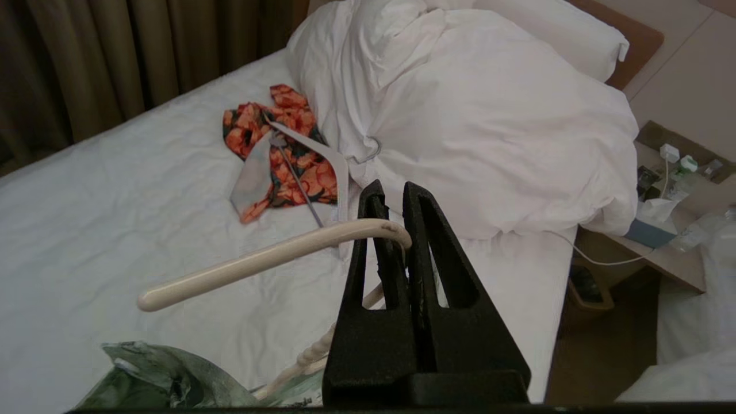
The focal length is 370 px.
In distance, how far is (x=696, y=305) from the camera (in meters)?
1.194

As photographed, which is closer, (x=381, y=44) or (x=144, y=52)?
(x=381, y=44)

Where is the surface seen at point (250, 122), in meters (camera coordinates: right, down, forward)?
(-0.315, -0.224, 0.990)

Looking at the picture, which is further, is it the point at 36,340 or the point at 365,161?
the point at 365,161

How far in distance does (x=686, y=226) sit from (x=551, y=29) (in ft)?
2.887

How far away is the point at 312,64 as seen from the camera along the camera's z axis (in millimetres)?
1107

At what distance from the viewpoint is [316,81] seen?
1.078m

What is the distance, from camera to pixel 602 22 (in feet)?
4.004

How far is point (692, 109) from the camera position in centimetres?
131.6

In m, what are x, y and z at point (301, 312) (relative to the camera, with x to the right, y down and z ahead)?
(-0.136, 0.212, 0.742)

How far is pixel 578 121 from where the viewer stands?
3.050 ft

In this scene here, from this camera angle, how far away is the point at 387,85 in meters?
0.912

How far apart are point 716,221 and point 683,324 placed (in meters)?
0.423

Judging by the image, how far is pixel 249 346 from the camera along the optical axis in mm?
681

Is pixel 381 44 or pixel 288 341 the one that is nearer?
pixel 288 341

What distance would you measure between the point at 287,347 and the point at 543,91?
82.2cm

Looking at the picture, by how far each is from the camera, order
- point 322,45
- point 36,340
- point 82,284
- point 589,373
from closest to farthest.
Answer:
1. point 36,340
2. point 82,284
3. point 322,45
4. point 589,373

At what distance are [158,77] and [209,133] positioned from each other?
2.817ft

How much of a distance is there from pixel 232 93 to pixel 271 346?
0.780 metres

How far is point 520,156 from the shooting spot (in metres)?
0.876

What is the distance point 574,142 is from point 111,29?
5.380 feet

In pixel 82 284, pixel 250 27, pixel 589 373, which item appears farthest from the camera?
pixel 250 27

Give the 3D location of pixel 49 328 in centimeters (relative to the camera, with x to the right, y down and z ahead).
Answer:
(-52.3, 20.1, 60.4)
